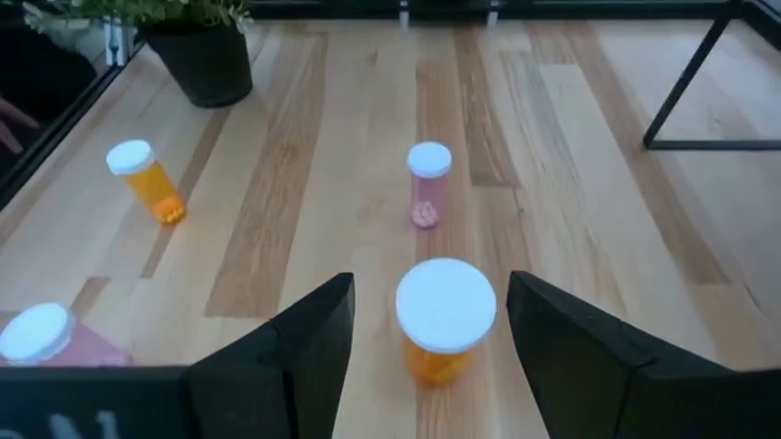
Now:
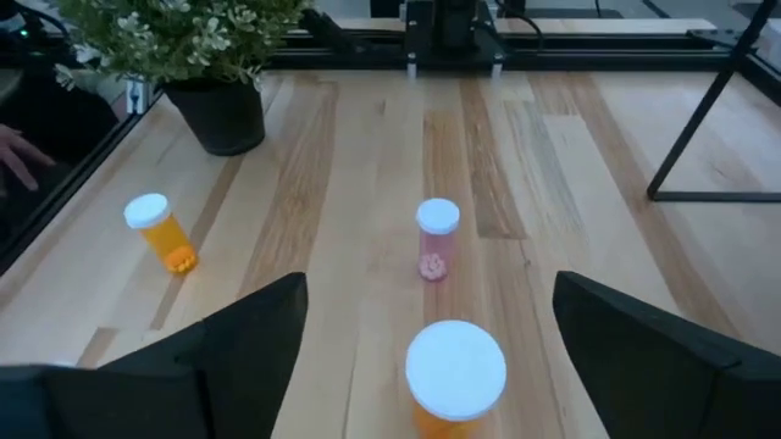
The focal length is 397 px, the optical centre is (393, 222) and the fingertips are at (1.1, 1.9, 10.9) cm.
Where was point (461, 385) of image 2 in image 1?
[451, 319]
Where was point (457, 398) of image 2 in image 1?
[448, 331]
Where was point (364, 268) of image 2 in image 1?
[356, 218]
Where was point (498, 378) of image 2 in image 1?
[488, 311]
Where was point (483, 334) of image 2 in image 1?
[474, 271]
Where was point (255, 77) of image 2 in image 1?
[238, 17]
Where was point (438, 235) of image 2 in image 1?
[430, 179]
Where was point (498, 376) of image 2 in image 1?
[488, 309]
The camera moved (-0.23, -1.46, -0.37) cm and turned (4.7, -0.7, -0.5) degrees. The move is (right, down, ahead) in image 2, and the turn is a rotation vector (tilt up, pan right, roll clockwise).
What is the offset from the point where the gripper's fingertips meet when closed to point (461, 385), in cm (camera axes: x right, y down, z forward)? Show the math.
Match in image 1: (451, 319)
Lens distortion: small
With the camera's turn undone = (451, 319) rotated by (-4.7, 0.7, 0.5) degrees = (456, 355)
Shift in y = 355 - 385 = -30 px
Pixels from centre = 355 - 222 = 133 px
Depth = (focal length * move down - pixels from centre * move ahead) / shift = (397 * (-1.46) - 133 * (-0.37)) / (-30) = (-579.62 - (-49.21)) / (-30) = -530.41 / (-30) = 17.7 cm
Right of the camera = (x - centre x) * depth / focal length = (461 - 393) * 17.7 / 397 = 3.0 cm
Down from the camera = (y - centre y) * depth / focal length = (385 - 222) * 17.7 / 397 = 7.3 cm
From the fingertips = (right, down, depth) - fingertips = (3.0, 7.3, 17.7) - (1.1, 1.9, 10.9) = (1.9, 5.4, 6.8) cm
If I closed now, would that point be between the fingertips? no
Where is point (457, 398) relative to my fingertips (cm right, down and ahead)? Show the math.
Match in image 1: (448, 331)
Lens distortion: small
With the camera's turn undone = (448, 331) rotated by (-4.7, 0.7, 0.5) degrees = (453, 368)
Shift in y = 368 - 398 = -30 px
Pixels from centre = 368 - 222 = 146 px
Depth = (focal length * move down - pixels from centre * move ahead) / shift = (397 * (-1.46) - 146 * (-0.37)) / (-30) = (-579.62 - (-54.02)) / (-30) = -525.6 / (-30) = 17.5 cm
Right of the camera = (x - centre x) * depth / focal length = (457 - 393) * 17.5 / 397 = 2.8 cm
Down from the camera = (y - centre y) * depth / focal length = (398 - 222) * 17.5 / 397 = 7.8 cm
From the fingertips = (right, down, depth) - fingertips = (2.8, 7.8, 17.5) - (1.1, 1.9, 10.9) = (1.7, 5.9, 6.6) cm
If I closed now, would that point be between the fingertips? no
